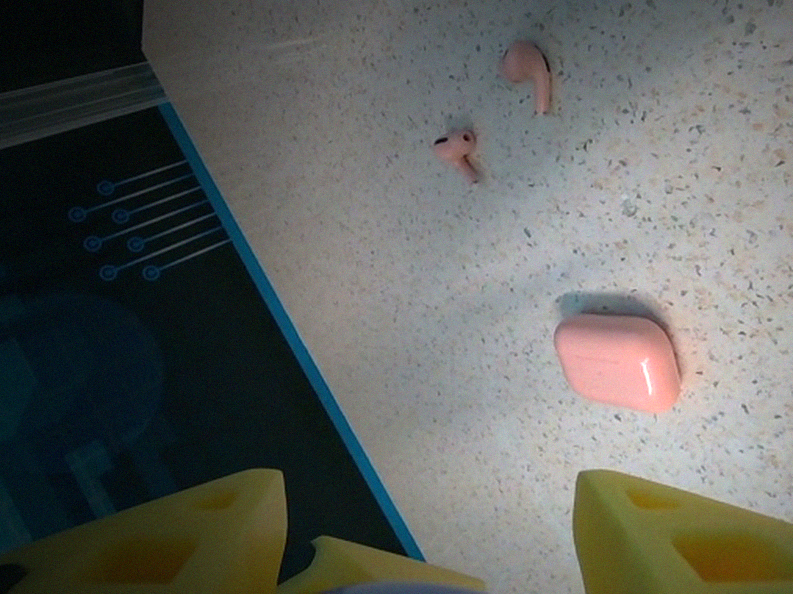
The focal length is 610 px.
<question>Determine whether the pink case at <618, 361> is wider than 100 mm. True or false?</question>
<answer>False</answer>
